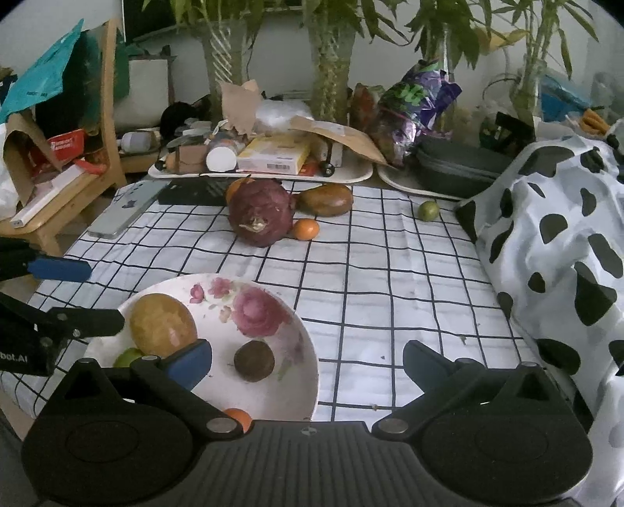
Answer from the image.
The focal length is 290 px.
Let me check the distance from the big dark red fruit @ (260, 213) to the dark round fruit @ (254, 361).
~16.1 centimetres

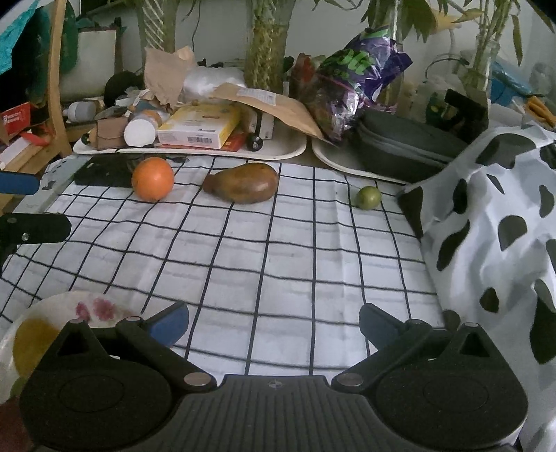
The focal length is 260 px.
Let me check the distance from the dark case @ (406, 146) to the flowered plate @ (69, 309).
~40.6 centimetres

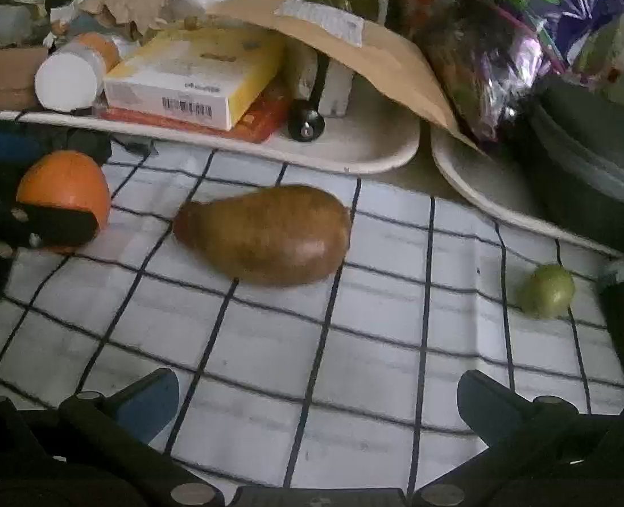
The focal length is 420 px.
Let me check the distance from the pear @ (267, 235) to the green fruit @ (546, 290).
~14.3 centimetres

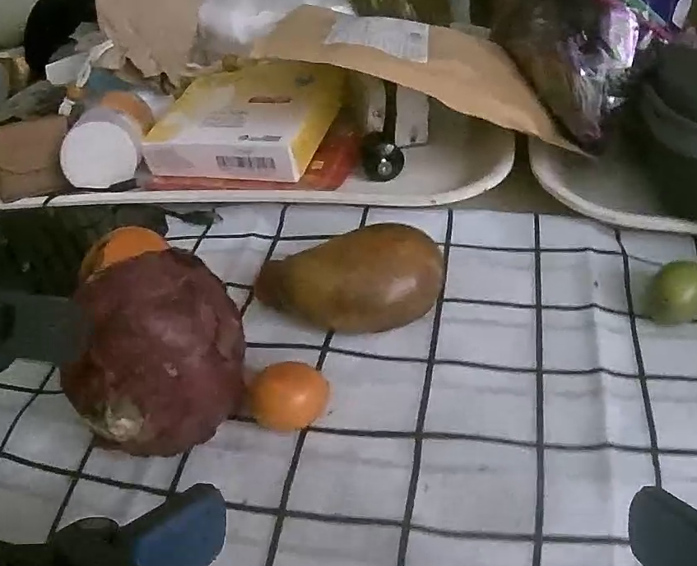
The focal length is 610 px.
Let me check the distance from the large dark red fruit @ (158, 353) to the small green fruit @ (680, 291).
~21.9 centimetres

